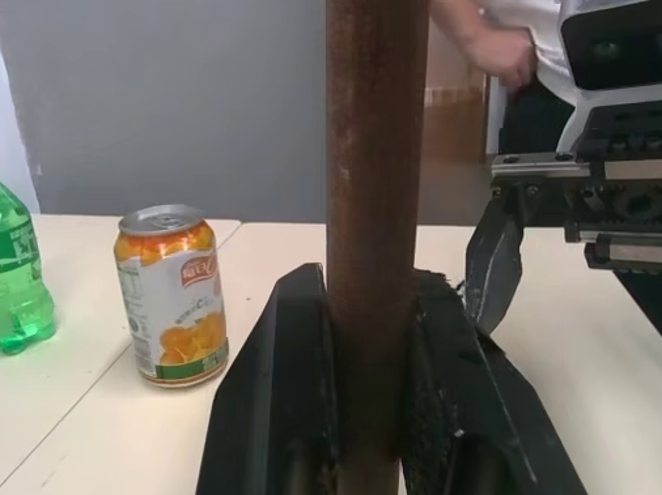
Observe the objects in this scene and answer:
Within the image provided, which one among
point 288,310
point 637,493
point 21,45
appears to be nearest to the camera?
point 288,310

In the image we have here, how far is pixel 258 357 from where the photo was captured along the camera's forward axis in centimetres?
6.8

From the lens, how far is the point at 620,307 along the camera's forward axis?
1.364 feet

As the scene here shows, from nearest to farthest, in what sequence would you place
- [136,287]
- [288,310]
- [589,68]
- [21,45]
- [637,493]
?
[288,310] < [589,68] < [637,493] < [136,287] < [21,45]

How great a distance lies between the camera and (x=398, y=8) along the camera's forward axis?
6.1 cm

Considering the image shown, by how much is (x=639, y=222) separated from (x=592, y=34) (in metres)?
0.067

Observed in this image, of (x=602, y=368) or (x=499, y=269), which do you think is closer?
(x=499, y=269)

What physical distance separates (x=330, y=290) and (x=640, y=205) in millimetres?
154

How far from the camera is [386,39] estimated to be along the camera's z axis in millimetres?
62

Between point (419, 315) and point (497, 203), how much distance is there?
0.130 metres

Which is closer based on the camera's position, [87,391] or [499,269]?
[499,269]

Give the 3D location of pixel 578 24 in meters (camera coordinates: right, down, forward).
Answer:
(0.078, -0.071, 0.163)

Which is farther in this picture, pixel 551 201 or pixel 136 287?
pixel 136 287

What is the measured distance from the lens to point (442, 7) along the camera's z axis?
0.753m

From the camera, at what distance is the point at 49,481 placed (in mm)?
273

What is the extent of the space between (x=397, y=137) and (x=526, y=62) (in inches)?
30.87

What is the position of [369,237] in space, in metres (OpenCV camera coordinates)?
(0.005, -0.001, 0.069)

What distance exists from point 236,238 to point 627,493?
0.431 m

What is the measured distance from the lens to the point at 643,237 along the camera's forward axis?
181 mm

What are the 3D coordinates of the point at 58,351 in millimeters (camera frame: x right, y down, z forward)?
(-207, 80, 382)

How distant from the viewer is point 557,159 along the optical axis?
0.187 metres

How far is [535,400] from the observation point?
64 millimetres
